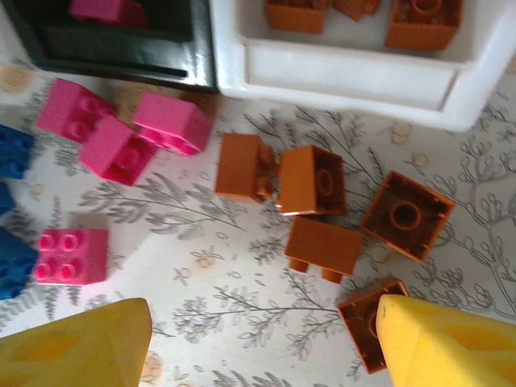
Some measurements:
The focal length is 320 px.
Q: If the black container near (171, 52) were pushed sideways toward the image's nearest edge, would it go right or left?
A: left
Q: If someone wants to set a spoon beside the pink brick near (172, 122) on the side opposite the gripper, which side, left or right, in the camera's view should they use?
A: left
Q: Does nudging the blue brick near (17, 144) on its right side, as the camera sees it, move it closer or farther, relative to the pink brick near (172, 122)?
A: farther
